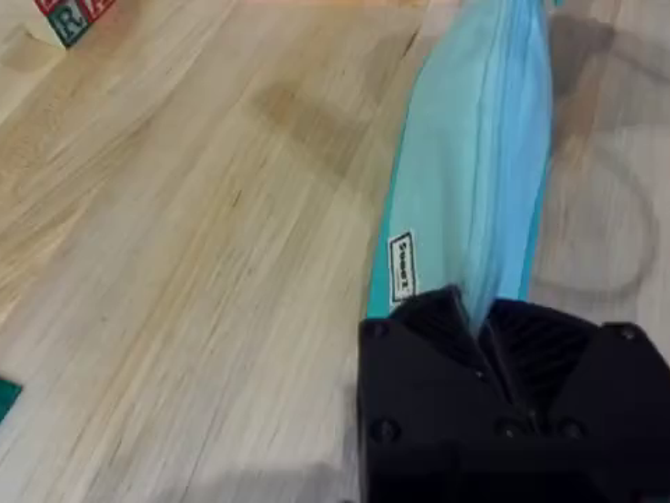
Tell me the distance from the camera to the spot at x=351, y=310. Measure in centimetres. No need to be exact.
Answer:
28 cm
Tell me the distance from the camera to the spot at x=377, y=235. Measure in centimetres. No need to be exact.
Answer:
30 cm
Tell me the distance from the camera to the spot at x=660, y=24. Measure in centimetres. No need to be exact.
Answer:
37 cm
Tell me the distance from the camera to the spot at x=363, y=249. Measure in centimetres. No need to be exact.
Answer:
29 cm
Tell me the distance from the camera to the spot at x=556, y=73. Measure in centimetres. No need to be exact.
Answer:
35 cm
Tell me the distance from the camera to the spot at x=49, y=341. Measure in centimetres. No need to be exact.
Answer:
28 cm
